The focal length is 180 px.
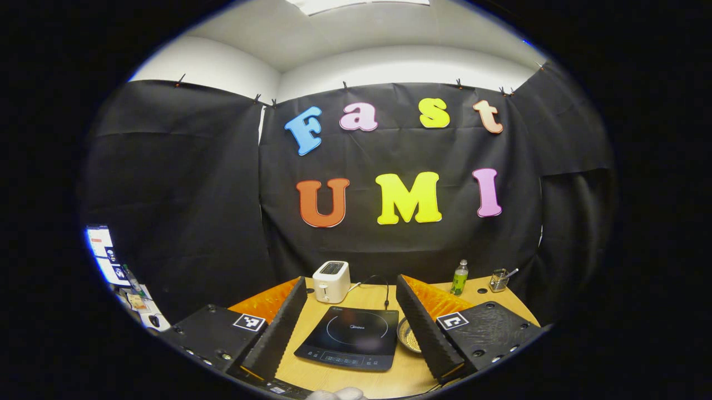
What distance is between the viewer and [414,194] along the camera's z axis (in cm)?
85.2

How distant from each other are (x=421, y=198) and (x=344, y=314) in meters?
0.684

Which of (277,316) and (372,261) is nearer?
(277,316)

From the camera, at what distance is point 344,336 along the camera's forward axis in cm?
37.4

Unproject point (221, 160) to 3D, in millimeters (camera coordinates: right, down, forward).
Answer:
(-701, -251, 728)

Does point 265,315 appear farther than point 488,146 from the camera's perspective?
No

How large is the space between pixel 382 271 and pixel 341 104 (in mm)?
1122

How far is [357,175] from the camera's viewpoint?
2.994 feet

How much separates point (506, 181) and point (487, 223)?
298 millimetres

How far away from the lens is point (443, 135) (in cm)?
81.3

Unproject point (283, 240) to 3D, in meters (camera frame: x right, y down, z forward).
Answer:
(-0.418, 0.256, 0.983)

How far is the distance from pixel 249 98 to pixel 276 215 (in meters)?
0.934

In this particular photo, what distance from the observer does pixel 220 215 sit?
714 mm

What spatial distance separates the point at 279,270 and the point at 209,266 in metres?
0.466

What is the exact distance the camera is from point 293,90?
4.007 feet

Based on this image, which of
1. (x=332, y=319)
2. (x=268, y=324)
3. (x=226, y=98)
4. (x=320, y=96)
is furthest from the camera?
(x=320, y=96)

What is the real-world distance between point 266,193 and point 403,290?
1.053 metres

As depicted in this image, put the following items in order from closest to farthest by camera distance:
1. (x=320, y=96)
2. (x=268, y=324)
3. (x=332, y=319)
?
(x=268, y=324), (x=332, y=319), (x=320, y=96)

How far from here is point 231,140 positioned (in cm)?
77.8

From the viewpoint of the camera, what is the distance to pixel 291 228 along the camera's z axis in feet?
3.179

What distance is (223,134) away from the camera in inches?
28.32

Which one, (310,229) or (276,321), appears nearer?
(276,321)

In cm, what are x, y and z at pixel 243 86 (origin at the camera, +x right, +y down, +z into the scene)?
(-89.8, -107.6, 93.1)
